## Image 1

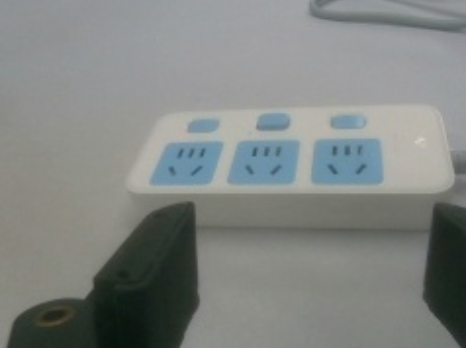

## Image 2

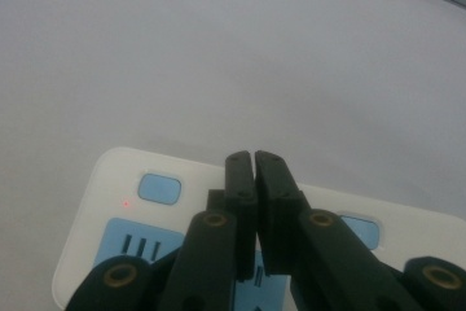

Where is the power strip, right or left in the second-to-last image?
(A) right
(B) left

A

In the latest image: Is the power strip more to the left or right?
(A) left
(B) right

A

